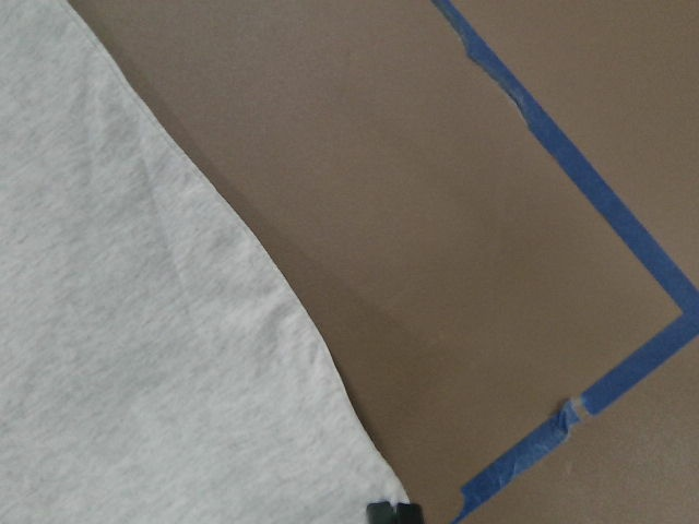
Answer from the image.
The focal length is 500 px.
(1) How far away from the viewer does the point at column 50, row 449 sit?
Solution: about 0.209 m
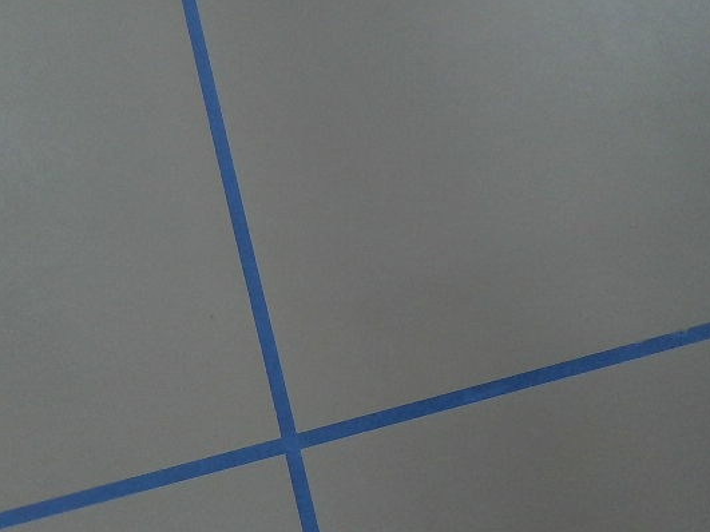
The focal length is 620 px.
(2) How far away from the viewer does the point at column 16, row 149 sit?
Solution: about 0.445 m
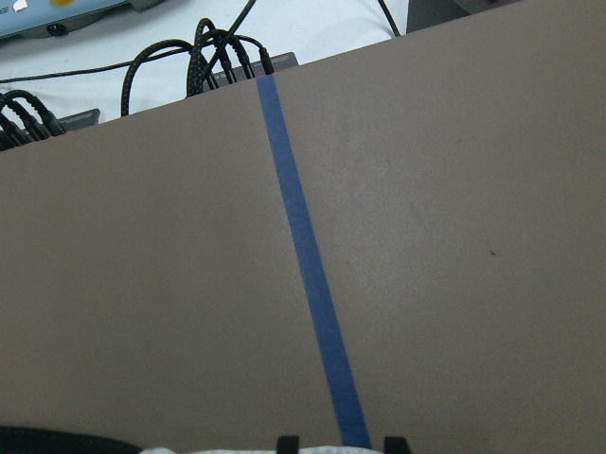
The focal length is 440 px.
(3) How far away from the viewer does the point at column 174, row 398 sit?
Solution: about 0.176 m
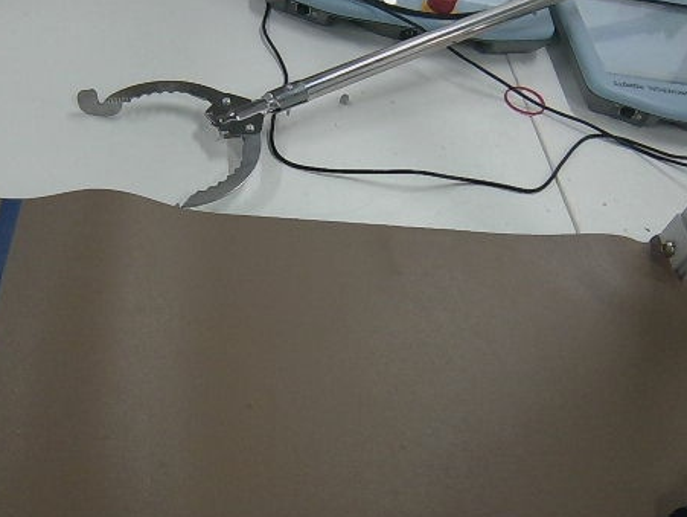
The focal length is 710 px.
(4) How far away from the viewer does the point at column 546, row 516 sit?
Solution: about 0.307 m
